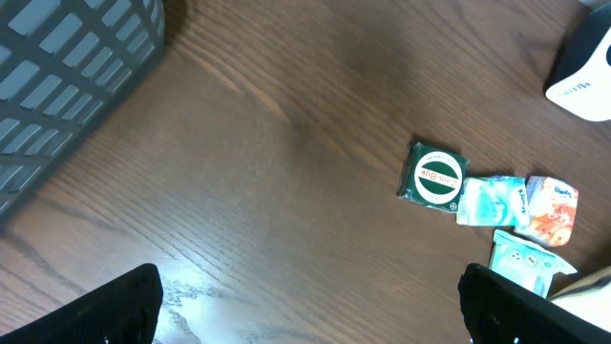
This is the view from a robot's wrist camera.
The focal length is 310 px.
Distance from the claw tips to the green packet @ <433, 172> is estimated at two hundred seventy-three millimetres.
The off-center distance of the teal packet @ <522, 262> from the gripper centerline is two hundred forty-two millimetres to the right.
The camera sees the teal packet @ <522, 262> at a depth of three hundred forty-five millimetres.
